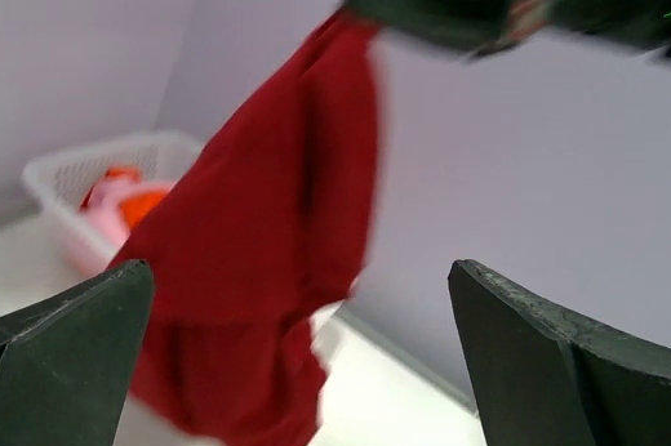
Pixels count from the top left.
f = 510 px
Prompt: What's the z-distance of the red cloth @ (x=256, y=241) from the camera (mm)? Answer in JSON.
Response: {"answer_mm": 276}

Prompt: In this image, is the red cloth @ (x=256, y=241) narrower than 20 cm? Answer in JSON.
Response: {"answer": true}

